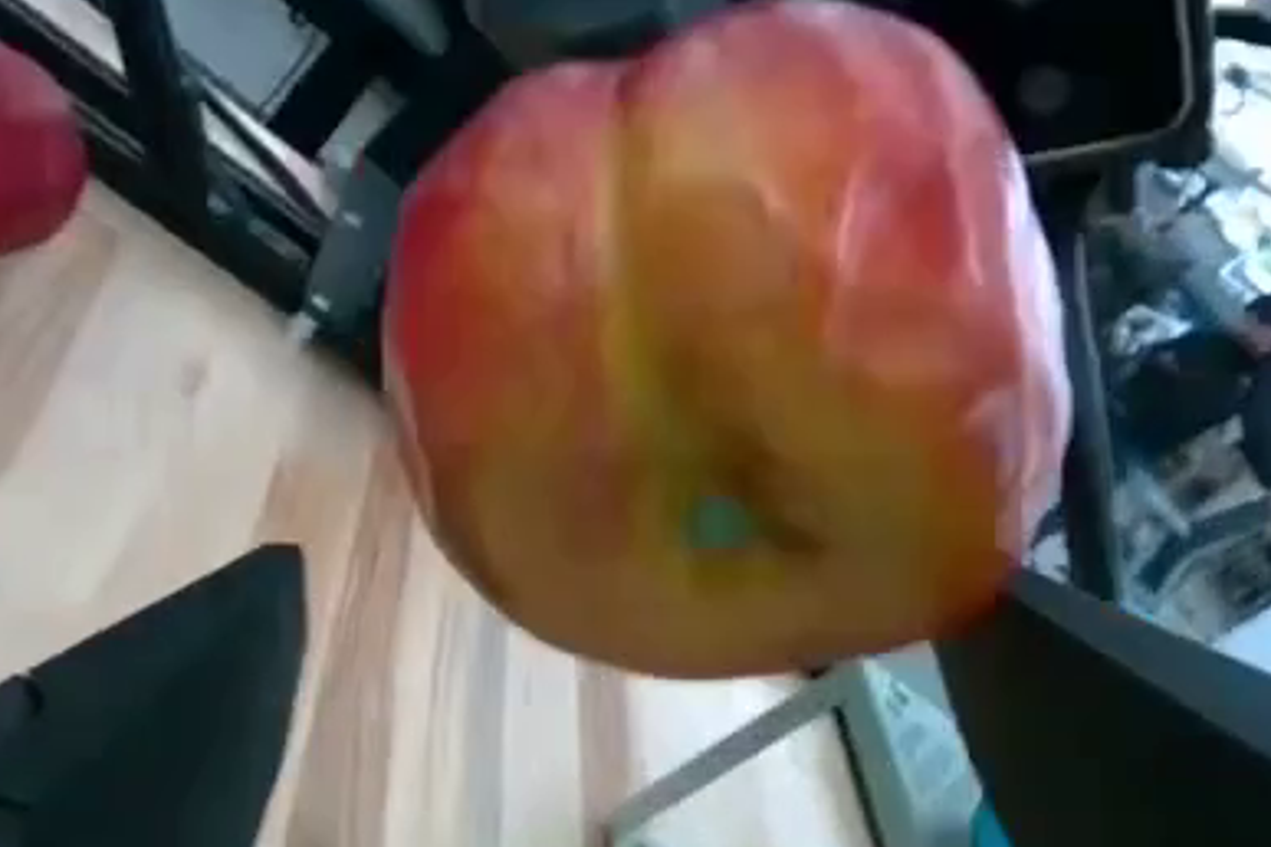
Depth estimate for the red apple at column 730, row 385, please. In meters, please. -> 0.083m
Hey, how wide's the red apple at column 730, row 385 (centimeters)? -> 5.6cm
